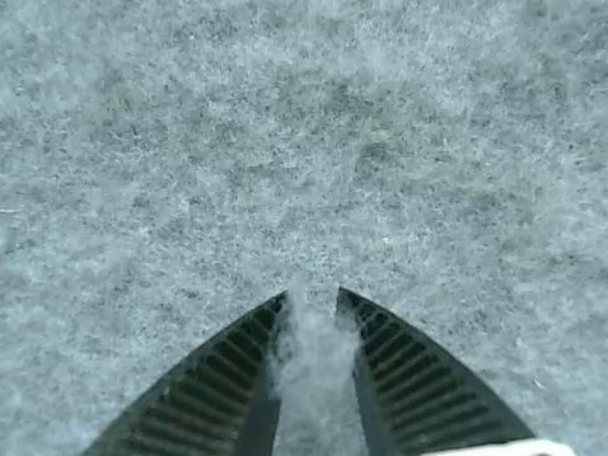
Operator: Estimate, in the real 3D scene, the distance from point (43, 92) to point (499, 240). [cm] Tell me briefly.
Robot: Roughly 11.5 centimeters in a straight line.
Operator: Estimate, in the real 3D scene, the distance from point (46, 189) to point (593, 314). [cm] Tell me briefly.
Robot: Roughly 13.1 centimeters in a straight line.
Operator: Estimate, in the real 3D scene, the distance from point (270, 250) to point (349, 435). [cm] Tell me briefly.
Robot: Roughly 4.6 centimeters in a straight line.
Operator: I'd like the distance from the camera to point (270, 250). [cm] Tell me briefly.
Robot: I'd estimate 13.6 centimeters.
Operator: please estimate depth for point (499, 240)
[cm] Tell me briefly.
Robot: It's 13.1 centimeters away.
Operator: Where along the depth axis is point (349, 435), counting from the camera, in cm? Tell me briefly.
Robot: About 13.0 centimeters.
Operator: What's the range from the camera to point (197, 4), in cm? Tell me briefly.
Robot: The depth is 14.2 centimeters.
